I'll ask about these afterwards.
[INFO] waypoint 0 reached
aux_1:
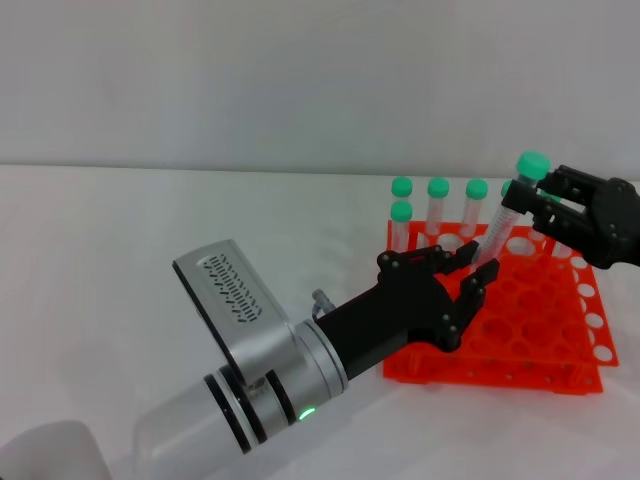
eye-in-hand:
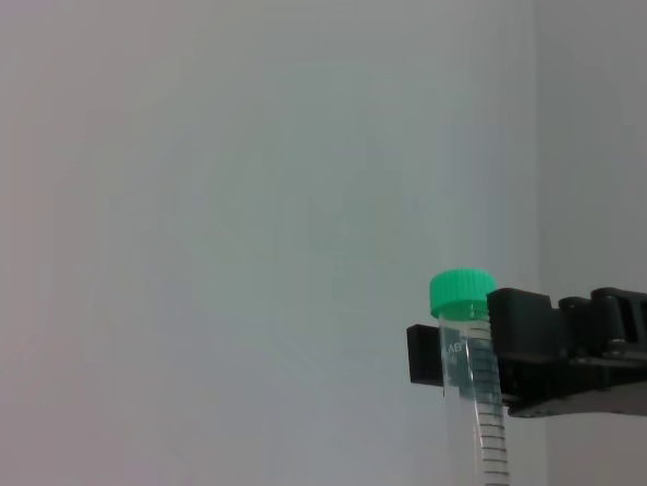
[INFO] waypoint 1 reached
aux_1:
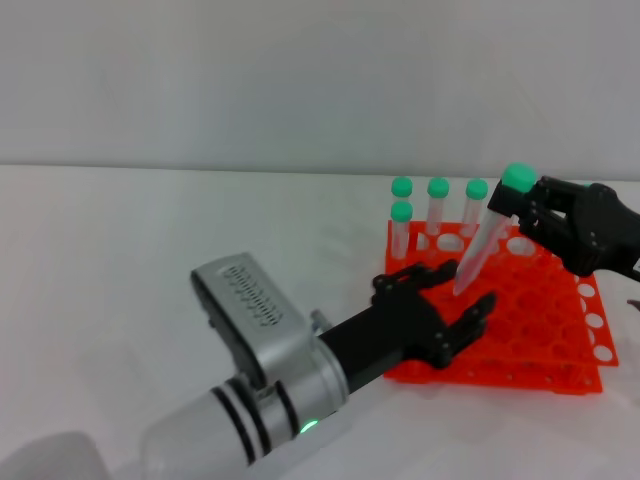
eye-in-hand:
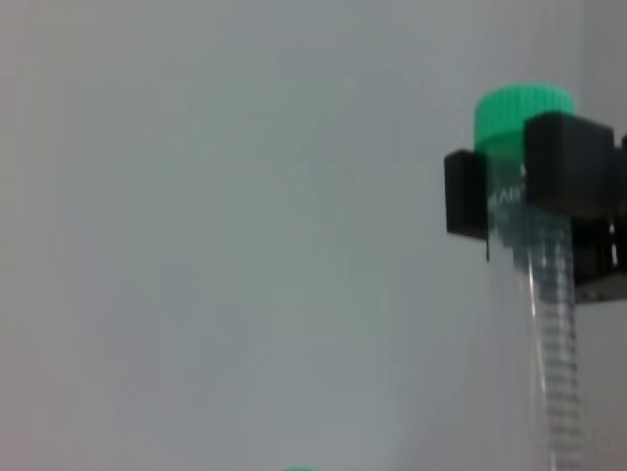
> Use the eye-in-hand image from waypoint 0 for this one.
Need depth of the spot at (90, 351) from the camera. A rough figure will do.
40 centimeters
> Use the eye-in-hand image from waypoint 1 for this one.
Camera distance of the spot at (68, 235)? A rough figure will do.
44 centimeters
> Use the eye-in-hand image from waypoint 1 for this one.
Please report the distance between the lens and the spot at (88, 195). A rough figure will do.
44 centimeters
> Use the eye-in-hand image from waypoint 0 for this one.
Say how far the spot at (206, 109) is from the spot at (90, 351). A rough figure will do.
18 centimeters
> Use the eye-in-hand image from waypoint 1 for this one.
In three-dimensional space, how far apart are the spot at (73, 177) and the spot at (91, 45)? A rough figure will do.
7 centimeters
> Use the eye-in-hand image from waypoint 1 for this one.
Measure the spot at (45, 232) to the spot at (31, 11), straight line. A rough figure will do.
11 centimeters
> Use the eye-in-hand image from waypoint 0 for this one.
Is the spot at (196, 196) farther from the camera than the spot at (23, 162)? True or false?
true
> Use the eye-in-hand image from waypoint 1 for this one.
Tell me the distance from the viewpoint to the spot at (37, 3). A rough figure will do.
42 centimeters
